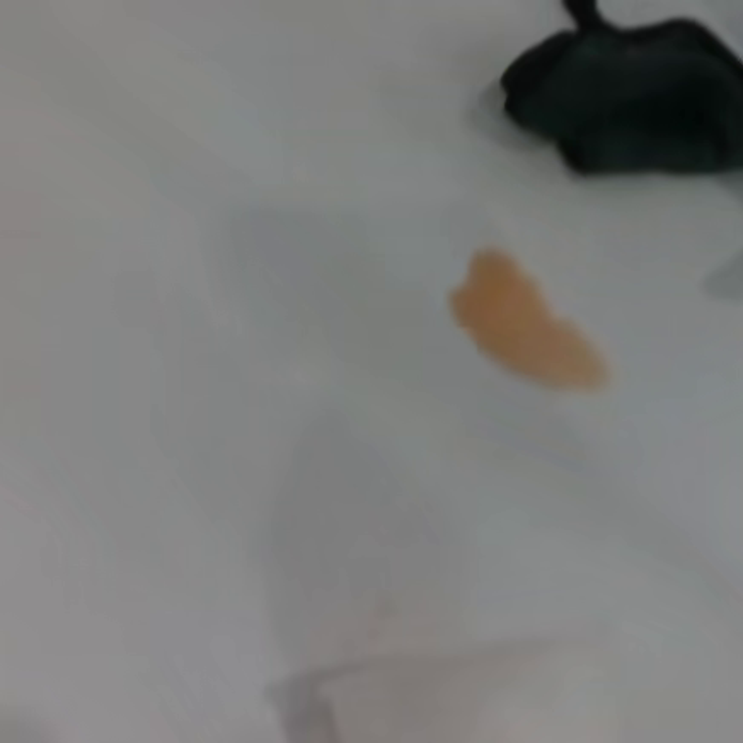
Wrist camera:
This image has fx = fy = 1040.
Q: distance between the stains at (525, 334) and the cup at (505, 735)? Around 5.6 in.
What's the biggest dimension of the stains? Roughly 2.3 in.
Between the stains and the cup, which is further from where the shot was taken? the stains
